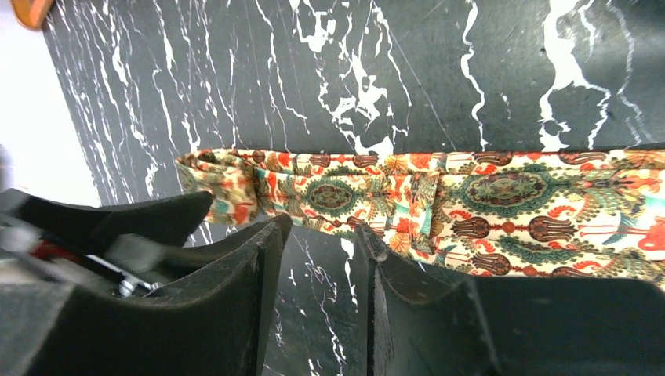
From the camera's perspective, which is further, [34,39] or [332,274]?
[34,39]

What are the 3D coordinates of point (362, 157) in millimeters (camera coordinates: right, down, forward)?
(18, -21, 206)

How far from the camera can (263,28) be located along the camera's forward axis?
23.9 cm

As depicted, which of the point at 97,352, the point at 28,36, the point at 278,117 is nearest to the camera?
the point at 97,352

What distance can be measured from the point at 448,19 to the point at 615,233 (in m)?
0.120

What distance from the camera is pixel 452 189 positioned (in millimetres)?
175

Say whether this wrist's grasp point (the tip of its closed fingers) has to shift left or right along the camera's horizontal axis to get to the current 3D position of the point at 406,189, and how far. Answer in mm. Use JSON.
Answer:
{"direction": "right", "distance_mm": 49}

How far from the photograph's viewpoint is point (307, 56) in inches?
8.74

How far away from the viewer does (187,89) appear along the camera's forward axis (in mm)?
323

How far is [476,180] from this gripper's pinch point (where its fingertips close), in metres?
0.084

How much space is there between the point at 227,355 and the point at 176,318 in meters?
0.030

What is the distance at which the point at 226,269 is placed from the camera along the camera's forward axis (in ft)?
0.302

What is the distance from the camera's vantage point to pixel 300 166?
24.0 cm

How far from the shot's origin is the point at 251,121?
27.7 cm

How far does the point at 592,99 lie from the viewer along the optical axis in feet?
0.448

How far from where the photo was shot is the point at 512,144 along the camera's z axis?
0.160m

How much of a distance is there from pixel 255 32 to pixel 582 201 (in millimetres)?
227

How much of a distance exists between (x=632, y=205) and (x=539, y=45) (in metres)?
0.075

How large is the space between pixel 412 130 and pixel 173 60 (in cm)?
25.5

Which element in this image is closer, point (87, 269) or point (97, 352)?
point (97, 352)

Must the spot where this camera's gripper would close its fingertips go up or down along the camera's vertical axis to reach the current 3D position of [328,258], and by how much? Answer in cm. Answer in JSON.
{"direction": "down", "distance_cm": 3.5}

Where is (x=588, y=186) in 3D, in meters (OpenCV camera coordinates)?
(0.109, -0.002, 0.144)

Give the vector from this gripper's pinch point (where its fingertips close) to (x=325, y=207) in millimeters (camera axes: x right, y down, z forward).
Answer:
(2, -7, 85)

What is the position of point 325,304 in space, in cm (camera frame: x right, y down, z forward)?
(-0.6, 9.4, 28.3)

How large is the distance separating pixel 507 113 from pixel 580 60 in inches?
1.30

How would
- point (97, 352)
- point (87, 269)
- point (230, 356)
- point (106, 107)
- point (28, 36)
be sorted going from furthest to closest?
point (28, 36) → point (106, 107) → point (87, 269) → point (230, 356) → point (97, 352)

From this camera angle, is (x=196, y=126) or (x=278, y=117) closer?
(x=278, y=117)
